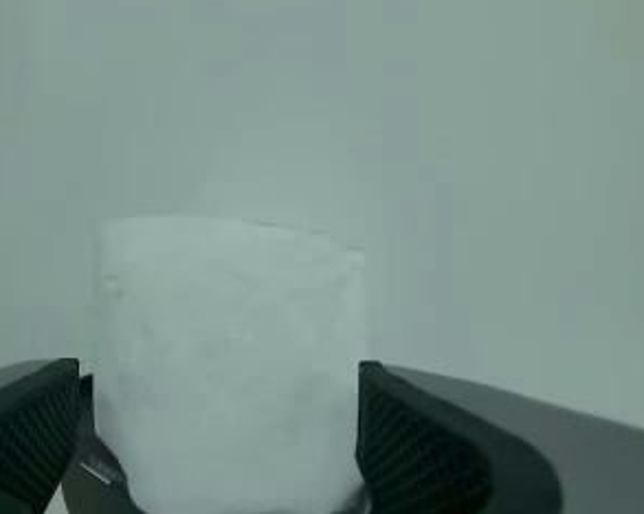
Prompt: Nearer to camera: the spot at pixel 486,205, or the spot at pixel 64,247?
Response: It looks like the spot at pixel 486,205 is nearer.

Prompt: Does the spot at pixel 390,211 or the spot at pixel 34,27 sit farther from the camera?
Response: The spot at pixel 34,27 is more distant.

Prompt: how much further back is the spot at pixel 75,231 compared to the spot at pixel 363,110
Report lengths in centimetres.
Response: 7.2 centimetres more distance.

